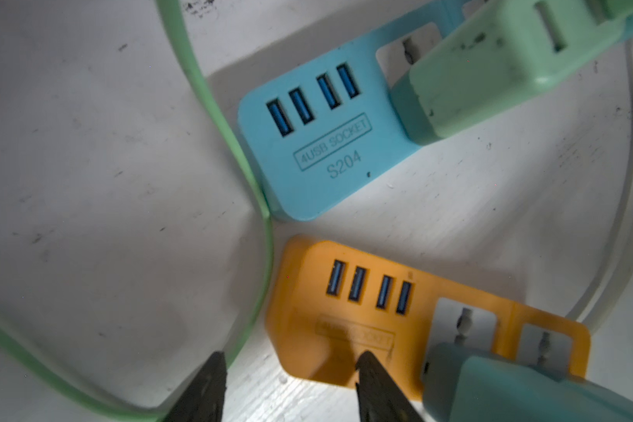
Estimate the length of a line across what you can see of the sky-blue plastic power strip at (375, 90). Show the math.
Real size ~ 4.8 cm
Edge pixels: (350, 41), (408, 155)
Apparent size = sqrt((408 - 350)**2 + (155 - 41)**2) = 128 px
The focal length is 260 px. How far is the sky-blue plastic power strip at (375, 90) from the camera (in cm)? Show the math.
Depth = focal length * real size / apparent size = 260 * 4.8 / 128 = 9.8 cm
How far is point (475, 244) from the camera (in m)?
0.152
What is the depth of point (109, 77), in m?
0.108
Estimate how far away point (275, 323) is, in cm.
10.3
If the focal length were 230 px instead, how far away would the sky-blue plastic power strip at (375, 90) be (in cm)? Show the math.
Depth = focal length * real size / apparent size = 230 * 4.8 / 128 = 8.6 cm
